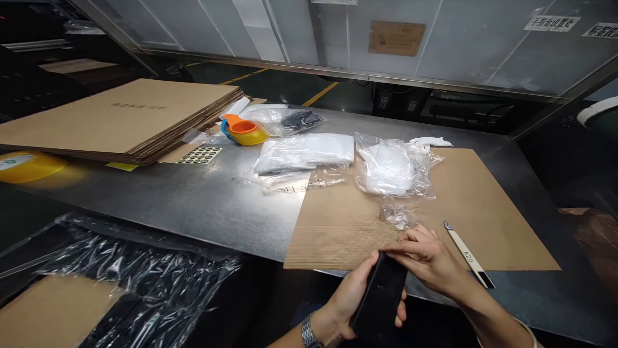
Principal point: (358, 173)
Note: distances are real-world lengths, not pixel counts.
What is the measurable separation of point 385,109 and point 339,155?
60.4 centimetres

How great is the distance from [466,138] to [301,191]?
2.134ft

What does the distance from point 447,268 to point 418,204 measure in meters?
0.212

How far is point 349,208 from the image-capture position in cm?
36.9

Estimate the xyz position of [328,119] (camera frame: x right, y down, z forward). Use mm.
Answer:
(-122, -290, 617)

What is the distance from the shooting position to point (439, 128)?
63.5cm

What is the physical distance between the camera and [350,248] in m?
0.317

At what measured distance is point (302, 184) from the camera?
1.344ft

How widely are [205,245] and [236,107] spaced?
0.593 m

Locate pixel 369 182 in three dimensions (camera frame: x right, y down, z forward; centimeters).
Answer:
(2.6, 3.1, 40.1)

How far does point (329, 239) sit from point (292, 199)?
15.7 centimetres

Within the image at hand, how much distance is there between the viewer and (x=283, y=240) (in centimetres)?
32.3

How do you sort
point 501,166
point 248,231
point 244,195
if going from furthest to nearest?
point 501,166, point 244,195, point 248,231

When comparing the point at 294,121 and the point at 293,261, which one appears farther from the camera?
the point at 294,121

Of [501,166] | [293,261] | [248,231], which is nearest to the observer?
[293,261]

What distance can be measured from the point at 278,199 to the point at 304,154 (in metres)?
0.169

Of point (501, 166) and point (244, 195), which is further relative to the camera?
point (501, 166)

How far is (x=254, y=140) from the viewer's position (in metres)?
0.505

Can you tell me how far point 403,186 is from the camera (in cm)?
40.2

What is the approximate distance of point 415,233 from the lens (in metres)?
0.235

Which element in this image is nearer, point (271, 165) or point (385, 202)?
point (385, 202)

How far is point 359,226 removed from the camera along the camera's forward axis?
345 millimetres

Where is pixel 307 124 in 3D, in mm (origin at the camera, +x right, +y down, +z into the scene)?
(-185, -238, 555)
